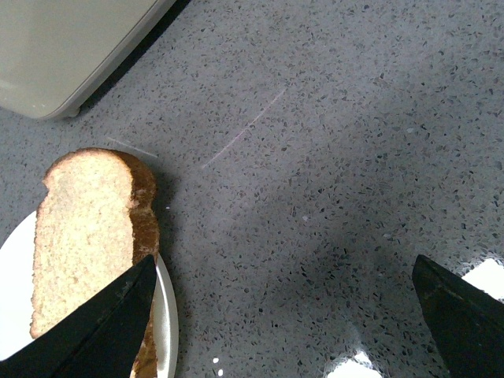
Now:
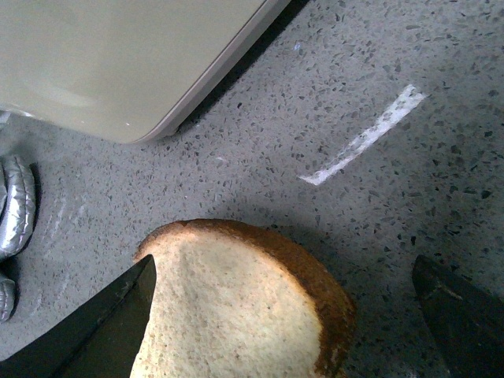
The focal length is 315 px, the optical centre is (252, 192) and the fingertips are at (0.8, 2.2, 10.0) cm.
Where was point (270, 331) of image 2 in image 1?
[114, 193]
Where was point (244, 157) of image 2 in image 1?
[120, 127]
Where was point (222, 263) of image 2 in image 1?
[93, 168]
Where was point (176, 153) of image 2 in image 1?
[77, 128]
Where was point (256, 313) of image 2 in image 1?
[109, 187]
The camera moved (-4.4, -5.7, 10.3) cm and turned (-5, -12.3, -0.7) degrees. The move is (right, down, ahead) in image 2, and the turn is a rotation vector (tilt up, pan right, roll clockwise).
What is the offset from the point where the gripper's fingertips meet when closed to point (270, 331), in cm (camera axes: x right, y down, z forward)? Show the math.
Match in image 1: (114, 193)
Lens distortion: small
Without the rotation = (114, 193) rotated by (5, 12.3, 0.7) degrees = (189, 165)
Shift in y = 165 - 331 = -166 px
Pixels from centre = 165 - 192 = -27 px
Depth = (focal length * move down - pixels from centre * move ahead) / shift = (315 * (-5.7) - (-27) * 10.3) / (-166) = (-1795.5 - (-278.1)) / (-166) = -1517.4 / (-166) = 9.1 cm
Right of the camera = (x - centre x) * depth / focal length = (270 - 252) * 9.1 / 315 = 0.5 cm
Down from the camera = (y - centre y) * depth / focal length = (331 - 192) * 9.1 / 315 = 4.0 cm
Offset = (right, down, depth) - fingertips = (0.5, 4.0, 9.1) - (0.8, 2.2, 10.0) = (-0.3, 1.8, -0.9) cm
Would the fingertips close on that exact spot? maybe
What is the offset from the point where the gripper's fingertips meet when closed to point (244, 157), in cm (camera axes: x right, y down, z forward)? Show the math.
Match in image 1: (120, 127)
Lens distortion: small
Without the rotation = (120, 127) rotated by (5, 12.3, 0.7) degrees = (193, 102)
Shift in y = 102 - 157 = -55 px
Pixels from centre = 102 - 192 = -90 px
Depth = (focal length * move down - pixels from centre * move ahead) / shift = (315 * (-5.7) - (-90) * 10.3) / (-55) = (-1795.5 - (-927)) / (-55) = -868.5 / (-55) = 15.8 cm
Right of the camera = (x - centre x) * depth / focal length = (244 - 252) * 15.8 / 315 = -0.4 cm
Down from the camera = (y - centre y) * depth / focal length = (157 - 192) * 15.8 / 315 = -1.8 cm
Offset = (right, down, depth) - fingertips = (-0.4, -1.8, 15.8) - (0.8, 2.2, 10.0) = (-1.2, -4.0, 5.8) cm
Would the fingertips close on that exact spot? no
